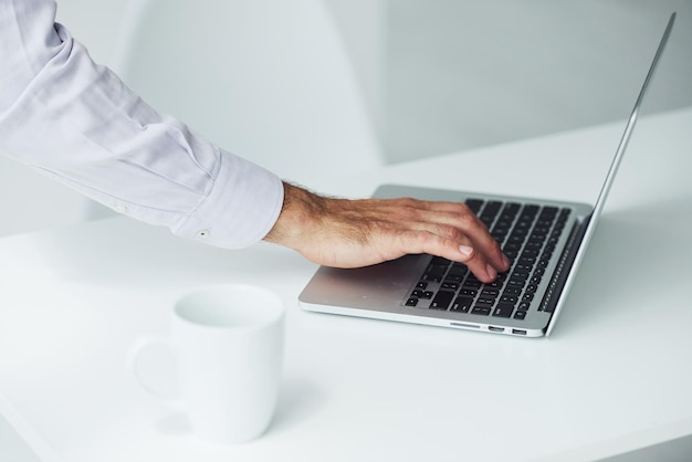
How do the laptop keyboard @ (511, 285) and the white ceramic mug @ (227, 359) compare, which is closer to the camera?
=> The white ceramic mug is nearer.
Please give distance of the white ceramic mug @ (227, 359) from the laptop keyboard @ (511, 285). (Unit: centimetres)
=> Around 33.3cm, point to point.
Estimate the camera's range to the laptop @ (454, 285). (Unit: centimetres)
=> I'd say 134.0cm.
